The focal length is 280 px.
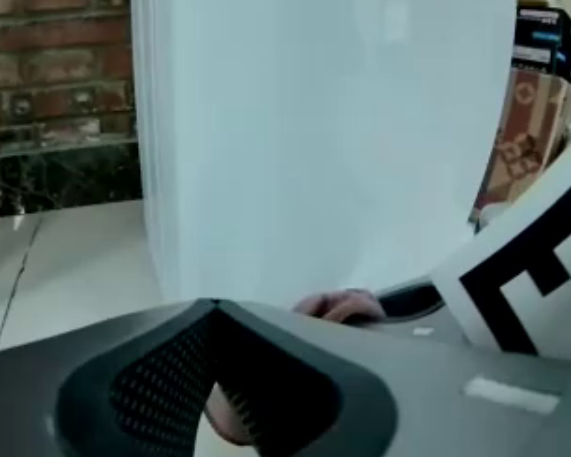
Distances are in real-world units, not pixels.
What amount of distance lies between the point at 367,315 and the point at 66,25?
20.93 inches

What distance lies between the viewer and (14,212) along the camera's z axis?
0.368 meters

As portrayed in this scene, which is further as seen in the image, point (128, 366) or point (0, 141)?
point (0, 141)

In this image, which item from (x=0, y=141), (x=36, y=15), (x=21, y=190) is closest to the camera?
(x=36, y=15)

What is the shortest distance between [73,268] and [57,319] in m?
0.088

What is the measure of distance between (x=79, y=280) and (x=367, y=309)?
13.24 inches

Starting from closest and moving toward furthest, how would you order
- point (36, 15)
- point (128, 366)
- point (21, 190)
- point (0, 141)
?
point (128, 366), point (36, 15), point (0, 141), point (21, 190)

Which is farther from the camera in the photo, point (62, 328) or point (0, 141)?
point (0, 141)

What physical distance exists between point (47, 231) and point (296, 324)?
0.468 meters

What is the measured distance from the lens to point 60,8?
256 mm

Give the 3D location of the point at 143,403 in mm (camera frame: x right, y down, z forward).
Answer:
(-36, 51, 69)

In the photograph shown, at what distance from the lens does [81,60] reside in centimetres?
32.0

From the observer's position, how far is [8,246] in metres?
0.313

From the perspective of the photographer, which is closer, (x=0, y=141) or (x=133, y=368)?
(x=133, y=368)

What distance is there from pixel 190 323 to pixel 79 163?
464 mm

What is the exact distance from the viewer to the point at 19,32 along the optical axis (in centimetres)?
23.9

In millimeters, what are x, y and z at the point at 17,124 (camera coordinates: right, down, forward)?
(-439, -155, 312)

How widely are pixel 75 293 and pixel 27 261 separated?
0.113m

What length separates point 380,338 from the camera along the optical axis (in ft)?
0.295

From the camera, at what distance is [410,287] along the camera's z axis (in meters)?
0.173

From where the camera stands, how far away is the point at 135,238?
0.395m

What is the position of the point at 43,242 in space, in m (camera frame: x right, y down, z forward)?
(-0.364, 0.041, 0.341)

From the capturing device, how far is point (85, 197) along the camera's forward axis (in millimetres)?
431
